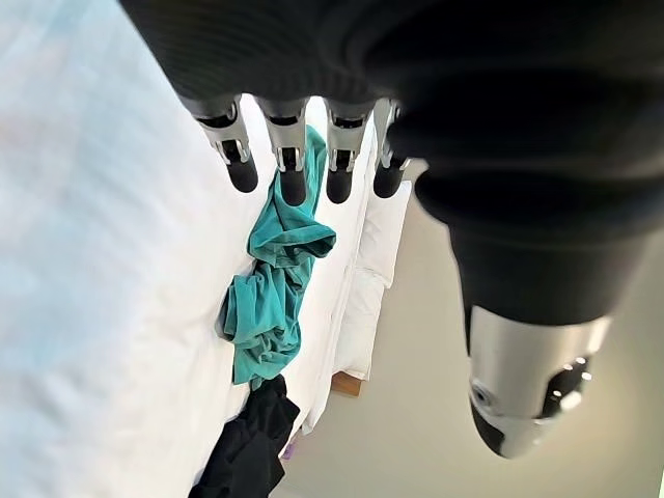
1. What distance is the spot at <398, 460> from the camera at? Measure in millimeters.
1217
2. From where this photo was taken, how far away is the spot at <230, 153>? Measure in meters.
0.144
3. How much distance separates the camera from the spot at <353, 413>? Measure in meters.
1.233
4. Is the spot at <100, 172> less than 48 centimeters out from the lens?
yep
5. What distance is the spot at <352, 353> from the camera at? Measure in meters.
1.119
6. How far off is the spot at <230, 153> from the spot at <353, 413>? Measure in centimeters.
124.9
